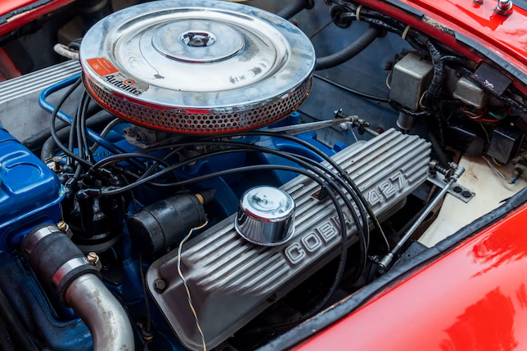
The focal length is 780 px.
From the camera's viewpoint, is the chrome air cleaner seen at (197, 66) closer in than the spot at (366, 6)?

yes

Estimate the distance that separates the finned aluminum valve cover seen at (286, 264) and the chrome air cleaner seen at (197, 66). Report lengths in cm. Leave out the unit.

32.1

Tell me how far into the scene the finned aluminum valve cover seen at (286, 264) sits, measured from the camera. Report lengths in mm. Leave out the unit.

1140

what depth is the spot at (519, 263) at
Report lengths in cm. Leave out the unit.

100.8

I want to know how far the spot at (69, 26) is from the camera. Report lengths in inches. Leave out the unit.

68.7

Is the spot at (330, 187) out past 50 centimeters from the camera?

yes

